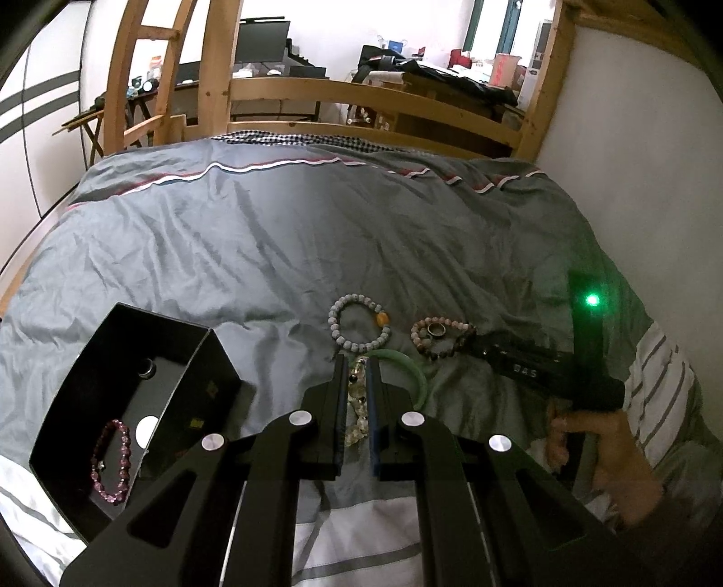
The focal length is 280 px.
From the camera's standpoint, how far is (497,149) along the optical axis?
856 mm

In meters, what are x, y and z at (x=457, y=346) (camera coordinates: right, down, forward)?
(0.104, 0.048, 0.277)

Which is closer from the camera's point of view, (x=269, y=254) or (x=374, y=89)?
(x=269, y=254)

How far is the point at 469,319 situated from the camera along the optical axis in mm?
309

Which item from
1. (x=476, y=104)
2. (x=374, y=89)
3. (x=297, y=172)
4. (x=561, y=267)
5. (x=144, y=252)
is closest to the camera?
(x=144, y=252)

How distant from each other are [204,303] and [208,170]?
11.79 inches

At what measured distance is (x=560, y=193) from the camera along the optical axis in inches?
18.92

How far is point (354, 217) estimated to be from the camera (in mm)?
384

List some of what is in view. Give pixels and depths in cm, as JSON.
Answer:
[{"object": "black box", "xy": [135, 384], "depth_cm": 18.8}]

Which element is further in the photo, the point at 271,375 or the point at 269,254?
the point at 269,254

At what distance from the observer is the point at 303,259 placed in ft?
1.026

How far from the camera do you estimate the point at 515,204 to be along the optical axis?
498 millimetres

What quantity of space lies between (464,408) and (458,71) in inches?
68.47

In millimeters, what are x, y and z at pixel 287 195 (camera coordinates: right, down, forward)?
(-108, -158, 391)

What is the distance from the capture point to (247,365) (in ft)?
0.702

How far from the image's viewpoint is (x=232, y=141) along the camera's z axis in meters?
0.637

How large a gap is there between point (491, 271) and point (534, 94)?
0.910 m

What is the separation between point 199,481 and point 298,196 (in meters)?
0.401
